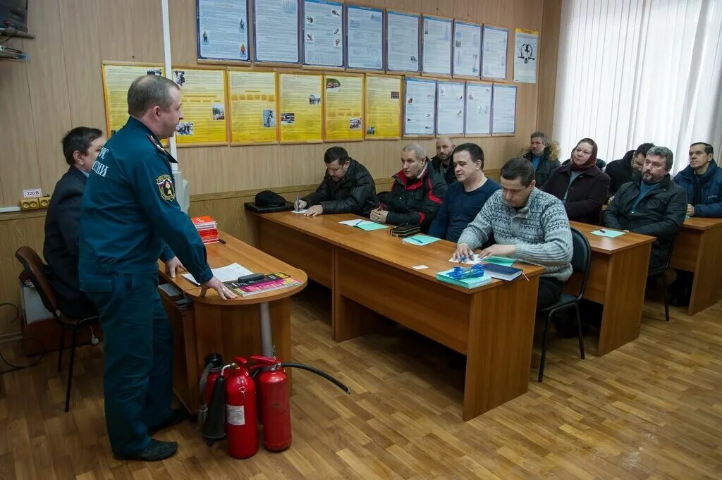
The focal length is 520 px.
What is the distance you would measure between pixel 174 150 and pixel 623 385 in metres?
3.39

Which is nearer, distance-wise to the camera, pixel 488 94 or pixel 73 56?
pixel 73 56

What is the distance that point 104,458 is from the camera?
2.29 metres

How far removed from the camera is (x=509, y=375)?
8.94 ft

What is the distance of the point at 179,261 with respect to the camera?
2.56m

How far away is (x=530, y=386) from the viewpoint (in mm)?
2920

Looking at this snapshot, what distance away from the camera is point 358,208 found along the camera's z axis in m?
4.25

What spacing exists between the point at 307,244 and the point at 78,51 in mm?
1988

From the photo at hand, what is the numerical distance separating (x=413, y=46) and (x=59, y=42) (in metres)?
3.00

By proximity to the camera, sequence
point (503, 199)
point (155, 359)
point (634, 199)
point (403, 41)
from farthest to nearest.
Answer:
1. point (403, 41)
2. point (634, 199)
3. point (503, 199)
4. point (155, 359)

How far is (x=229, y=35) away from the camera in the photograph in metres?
3.94

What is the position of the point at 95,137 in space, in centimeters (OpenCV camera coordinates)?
(-139, -54, 270)

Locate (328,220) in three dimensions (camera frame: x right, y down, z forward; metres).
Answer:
(-0.25, -0.15, 3.94)

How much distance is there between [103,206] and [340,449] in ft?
4.77

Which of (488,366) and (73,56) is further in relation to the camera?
(73,56)

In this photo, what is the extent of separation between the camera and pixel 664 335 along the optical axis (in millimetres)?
3646

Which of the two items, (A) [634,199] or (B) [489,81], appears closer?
(A) [634,199]

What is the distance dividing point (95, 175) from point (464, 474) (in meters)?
1.94

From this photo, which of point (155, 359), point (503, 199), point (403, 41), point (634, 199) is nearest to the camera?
point (155, 359)

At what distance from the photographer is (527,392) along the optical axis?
2859 millimetres

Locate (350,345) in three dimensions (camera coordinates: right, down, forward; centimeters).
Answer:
(-7, 71, 350)

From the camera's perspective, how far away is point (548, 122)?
6.18 meters

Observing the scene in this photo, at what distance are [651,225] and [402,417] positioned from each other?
2.36 meters
